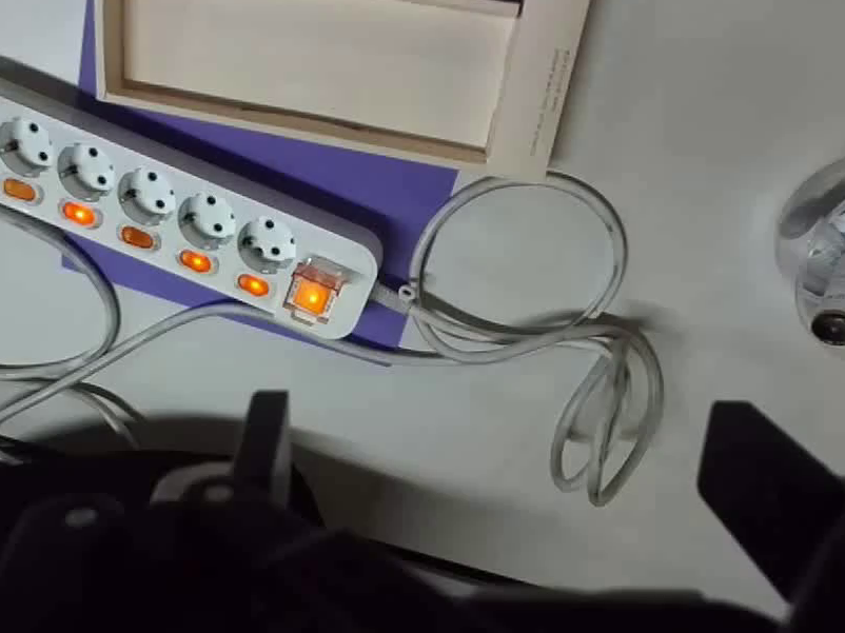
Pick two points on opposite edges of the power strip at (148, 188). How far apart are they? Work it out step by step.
Actual size: about 7.8 cm
Edge pixels: (121, 252), (166, 146)
Size in pixels = sqrt((166 - 121)^2 + (252 - 146)^2) = 115 px
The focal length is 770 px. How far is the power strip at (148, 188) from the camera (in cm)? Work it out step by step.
Distance from the camera = focal length * actual size / size in pixels = 770 * 7.8 / 115 = 52.2 cm
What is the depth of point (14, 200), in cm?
52.4
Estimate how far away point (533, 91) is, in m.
0.45
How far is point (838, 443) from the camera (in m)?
0.56
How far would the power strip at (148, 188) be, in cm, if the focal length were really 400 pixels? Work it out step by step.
Distance from the camera = focal length * actual size / size in pixels = 400 * 7.8 / 115 = 27.1 cm
